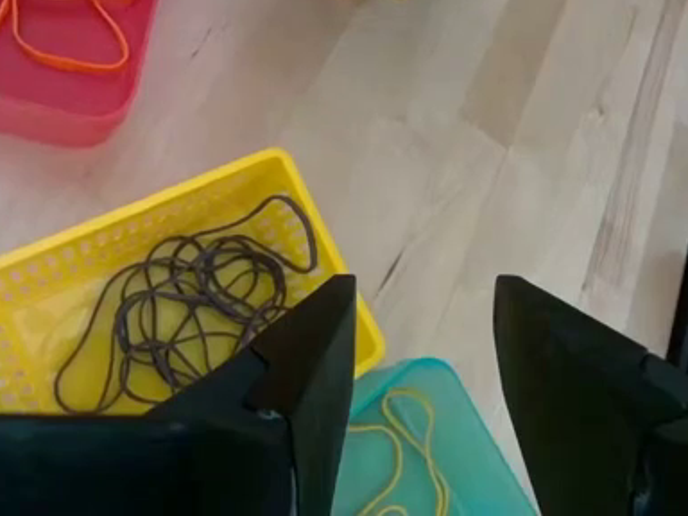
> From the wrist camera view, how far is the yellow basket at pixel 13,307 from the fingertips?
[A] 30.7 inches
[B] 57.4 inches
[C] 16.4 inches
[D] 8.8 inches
[D]
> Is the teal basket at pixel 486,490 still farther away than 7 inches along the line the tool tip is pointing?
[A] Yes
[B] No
[B]
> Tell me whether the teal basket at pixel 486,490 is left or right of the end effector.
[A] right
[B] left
[A]
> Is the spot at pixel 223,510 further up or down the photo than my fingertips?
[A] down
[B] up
[A]
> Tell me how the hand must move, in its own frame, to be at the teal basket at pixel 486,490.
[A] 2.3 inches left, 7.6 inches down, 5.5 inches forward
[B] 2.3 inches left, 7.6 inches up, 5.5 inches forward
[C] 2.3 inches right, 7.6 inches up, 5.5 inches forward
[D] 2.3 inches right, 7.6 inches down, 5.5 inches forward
[D]
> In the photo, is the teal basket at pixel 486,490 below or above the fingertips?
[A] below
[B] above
[A]
